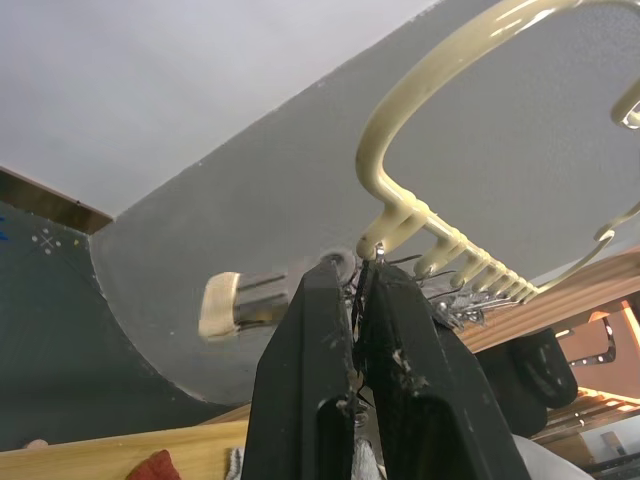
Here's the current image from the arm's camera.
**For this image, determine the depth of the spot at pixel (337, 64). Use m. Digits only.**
0.914

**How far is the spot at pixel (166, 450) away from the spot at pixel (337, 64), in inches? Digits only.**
33.9

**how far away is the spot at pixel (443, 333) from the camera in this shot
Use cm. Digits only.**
7.3

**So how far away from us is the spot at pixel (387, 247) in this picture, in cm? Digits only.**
10.0

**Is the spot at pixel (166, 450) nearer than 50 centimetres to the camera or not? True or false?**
True

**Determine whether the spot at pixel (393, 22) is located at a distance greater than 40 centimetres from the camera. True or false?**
True

